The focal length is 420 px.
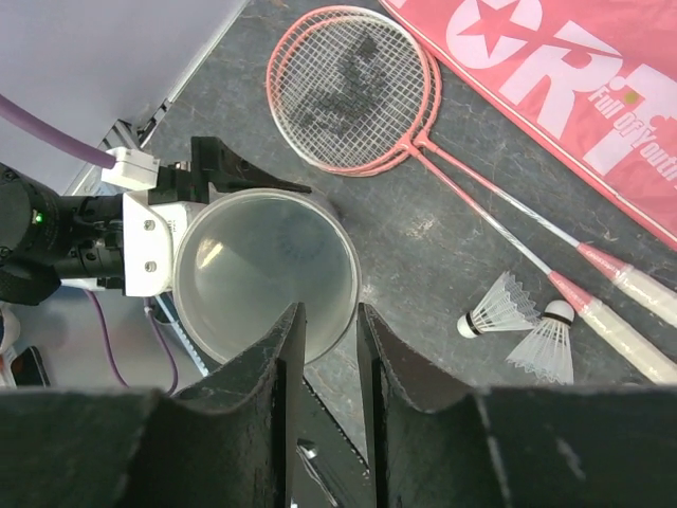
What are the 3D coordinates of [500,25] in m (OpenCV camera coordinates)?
(0.184, -0.257, 0.459)

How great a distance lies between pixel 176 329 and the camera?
608 mm

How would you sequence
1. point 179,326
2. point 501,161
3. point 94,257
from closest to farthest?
point 94,257, point 501,161, point 179,326

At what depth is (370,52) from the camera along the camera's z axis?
20.50 inches

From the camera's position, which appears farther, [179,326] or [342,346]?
[179,326]

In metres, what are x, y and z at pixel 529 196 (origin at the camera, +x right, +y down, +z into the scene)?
(0.210, -0.064, 0.448)

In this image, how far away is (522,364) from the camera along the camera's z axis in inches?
16.35

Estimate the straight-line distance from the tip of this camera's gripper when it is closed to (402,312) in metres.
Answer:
0.359

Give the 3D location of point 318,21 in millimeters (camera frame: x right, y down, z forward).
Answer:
(-24, -319, 561)

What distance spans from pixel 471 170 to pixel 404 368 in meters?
0.422

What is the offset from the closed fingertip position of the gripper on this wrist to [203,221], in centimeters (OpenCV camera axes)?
(-4.7, -3.3, 0.2)

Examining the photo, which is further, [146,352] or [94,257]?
[146,352]

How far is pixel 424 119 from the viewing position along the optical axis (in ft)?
1.621

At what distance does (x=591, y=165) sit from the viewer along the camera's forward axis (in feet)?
1.366

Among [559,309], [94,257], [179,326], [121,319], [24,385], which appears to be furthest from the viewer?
[24,385]

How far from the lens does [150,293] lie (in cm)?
19.7

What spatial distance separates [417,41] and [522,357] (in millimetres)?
379

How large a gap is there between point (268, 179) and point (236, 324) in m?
0.168

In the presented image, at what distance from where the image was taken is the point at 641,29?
1.334 feet

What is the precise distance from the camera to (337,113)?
1.755 ft

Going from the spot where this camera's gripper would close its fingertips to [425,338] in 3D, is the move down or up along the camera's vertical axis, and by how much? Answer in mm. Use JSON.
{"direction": "down", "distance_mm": 76}

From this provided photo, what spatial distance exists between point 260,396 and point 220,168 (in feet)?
0.678

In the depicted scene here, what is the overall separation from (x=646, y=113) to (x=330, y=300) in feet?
1.344

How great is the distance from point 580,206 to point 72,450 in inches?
19.16

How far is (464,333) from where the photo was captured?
0.448 metres

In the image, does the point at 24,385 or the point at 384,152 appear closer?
the point at 384,152

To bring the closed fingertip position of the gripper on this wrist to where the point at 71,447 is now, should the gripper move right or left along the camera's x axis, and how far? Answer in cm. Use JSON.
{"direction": "left", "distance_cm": 1.8}
